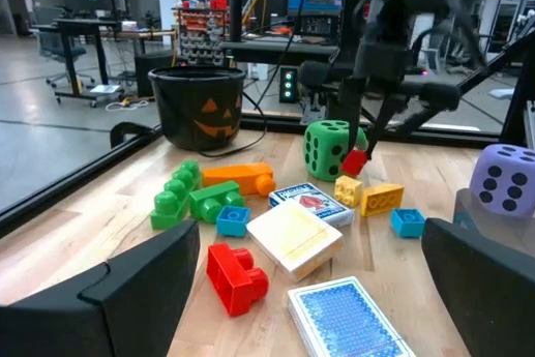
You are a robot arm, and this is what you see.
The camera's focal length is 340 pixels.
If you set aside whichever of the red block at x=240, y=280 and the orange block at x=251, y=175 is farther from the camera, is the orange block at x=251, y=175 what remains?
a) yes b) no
b)

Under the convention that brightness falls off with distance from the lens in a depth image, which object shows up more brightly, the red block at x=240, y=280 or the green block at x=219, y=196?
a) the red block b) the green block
a)

